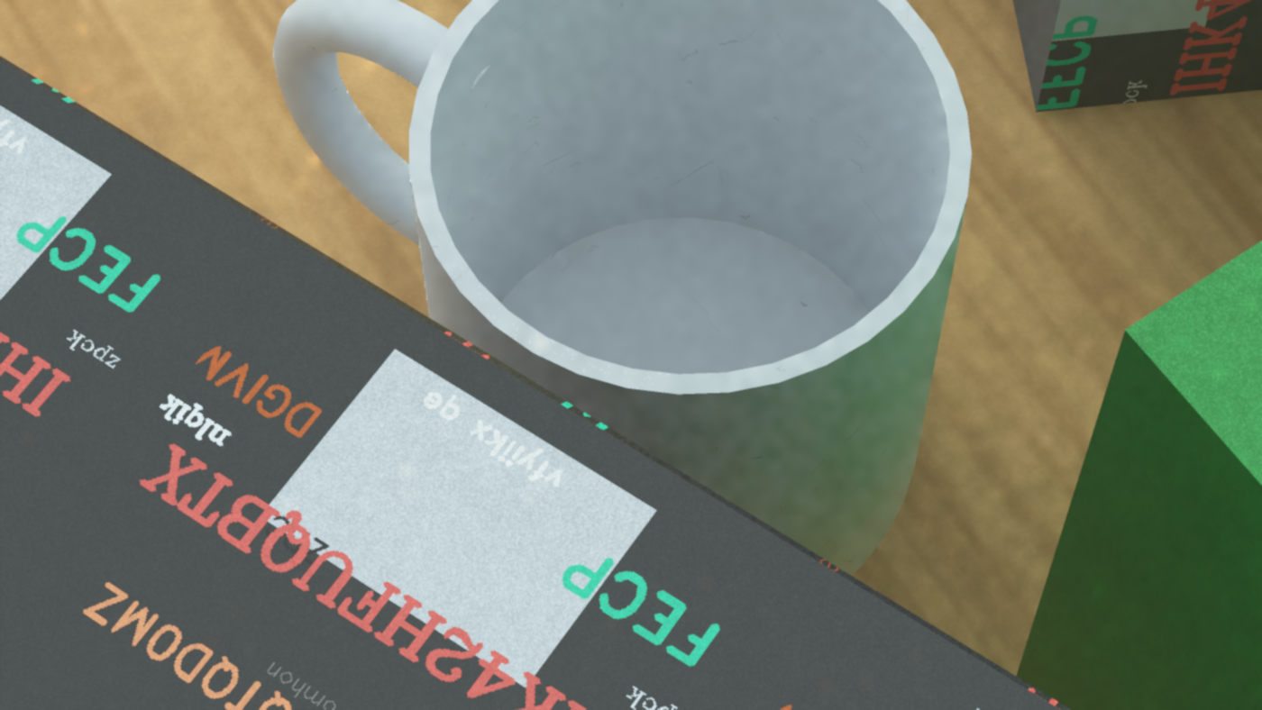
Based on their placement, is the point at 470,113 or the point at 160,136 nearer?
the point at 470,113

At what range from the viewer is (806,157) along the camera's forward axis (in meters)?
0.472

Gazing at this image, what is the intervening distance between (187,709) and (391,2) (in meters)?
0.208

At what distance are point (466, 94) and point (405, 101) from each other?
9.0 cm

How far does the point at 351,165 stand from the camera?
475mm

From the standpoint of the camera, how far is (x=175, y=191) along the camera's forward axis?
267mm

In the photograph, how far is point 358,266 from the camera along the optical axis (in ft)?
1.646

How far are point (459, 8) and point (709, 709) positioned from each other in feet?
0.982

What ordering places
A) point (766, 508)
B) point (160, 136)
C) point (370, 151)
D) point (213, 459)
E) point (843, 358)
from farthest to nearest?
point (160, 136), point (370, 151), point (766, 508), point (843, 358), point (213, 459)

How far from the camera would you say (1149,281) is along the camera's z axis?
1.639 ft

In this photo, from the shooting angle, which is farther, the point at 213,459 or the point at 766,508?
the point at 766,508

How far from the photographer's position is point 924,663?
0.246 meters

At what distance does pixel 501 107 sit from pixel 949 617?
0.362ft

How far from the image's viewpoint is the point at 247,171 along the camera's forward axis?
20.09 inches

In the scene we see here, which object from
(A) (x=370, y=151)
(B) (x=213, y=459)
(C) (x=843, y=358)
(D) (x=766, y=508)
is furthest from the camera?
(A) (x=370, y=151)

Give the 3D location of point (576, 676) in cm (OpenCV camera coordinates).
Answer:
(-0.5, 2.7, 24.5)

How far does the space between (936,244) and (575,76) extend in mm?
78

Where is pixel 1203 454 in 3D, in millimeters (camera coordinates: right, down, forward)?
(60, 10, 303)

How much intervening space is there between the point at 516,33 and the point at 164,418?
185 millimetres

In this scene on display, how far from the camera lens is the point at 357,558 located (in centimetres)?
25.0

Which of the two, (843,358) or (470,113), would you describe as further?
(470,113)

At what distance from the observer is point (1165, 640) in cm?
33.9

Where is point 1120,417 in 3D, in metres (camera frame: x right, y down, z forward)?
(0.053, 0.007, 0.316)
